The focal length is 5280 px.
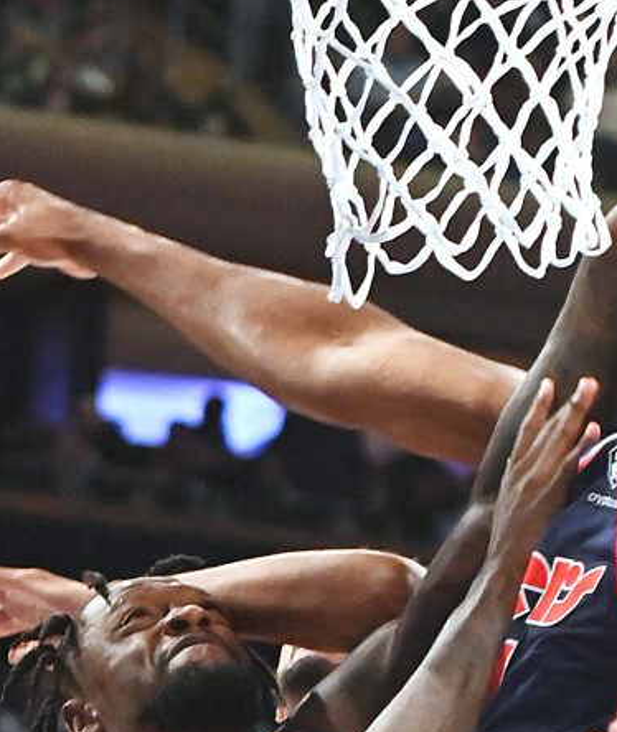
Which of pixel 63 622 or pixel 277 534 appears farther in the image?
pixel 277 534

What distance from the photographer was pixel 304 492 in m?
27.6

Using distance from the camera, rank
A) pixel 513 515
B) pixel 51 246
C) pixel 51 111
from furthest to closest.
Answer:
1. pixel 51 111
2. pixel 51 246
3. pixel 513 515

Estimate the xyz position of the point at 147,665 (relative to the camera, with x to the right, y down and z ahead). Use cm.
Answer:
(-22, 41, 729)

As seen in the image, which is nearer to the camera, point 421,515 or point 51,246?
point 51,246

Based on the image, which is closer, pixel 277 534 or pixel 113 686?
pixel 113 686

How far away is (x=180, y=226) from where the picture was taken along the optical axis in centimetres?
2550

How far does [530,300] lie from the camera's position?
27791 mm

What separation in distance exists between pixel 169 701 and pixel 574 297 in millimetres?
842

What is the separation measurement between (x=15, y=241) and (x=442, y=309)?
20.5 meters

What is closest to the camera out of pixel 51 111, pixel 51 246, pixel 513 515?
pixel 513 515

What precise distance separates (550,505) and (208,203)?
19.1 meters

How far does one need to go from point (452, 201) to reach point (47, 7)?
19128 millimetres

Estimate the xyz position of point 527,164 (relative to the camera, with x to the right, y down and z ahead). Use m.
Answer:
(0.30, -0.28, 7.30)

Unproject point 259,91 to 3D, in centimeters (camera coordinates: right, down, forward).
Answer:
(-25, -143, 2748)

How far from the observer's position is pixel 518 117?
7.78 meters

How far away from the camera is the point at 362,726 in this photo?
7.48 m

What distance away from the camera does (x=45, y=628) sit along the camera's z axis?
7.74m

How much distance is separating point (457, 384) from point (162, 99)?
18532 millimetres

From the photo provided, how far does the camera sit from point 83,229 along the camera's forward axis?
7.59 meters

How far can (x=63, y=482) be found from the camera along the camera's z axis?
25.6m

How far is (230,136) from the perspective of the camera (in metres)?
26.0

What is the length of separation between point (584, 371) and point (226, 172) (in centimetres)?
1868
